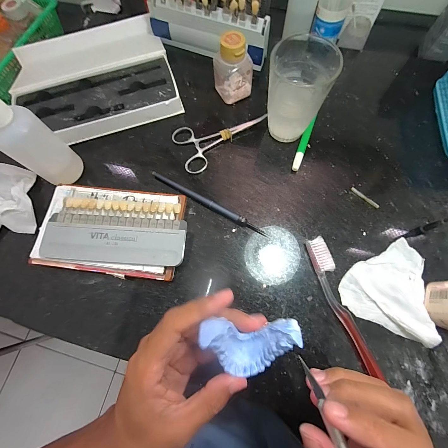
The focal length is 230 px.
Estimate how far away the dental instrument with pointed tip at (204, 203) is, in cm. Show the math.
Endpoints: (152, 174), (267, 234)
Actual size: about 15.2 cm
Size in pixels = sqrt((267 - 152)^2 + (234 - 174)^2) = 130 px
Distance from the camera = focal length * actual size / size in pixels = 230 * 15.2 / 130 = 26.9 cm
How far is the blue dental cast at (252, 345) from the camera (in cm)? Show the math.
Endpoints: (197, 343), (303, 345)
Actual size: about 7.3 cm
Size in pixels = sqrt((303 - 197)^2 + (345 - 343)^2) = 106 px
Distance from the camera = focal length * actual size / size in pixels = 230 * 7.3 / 106 = 15.8 cm
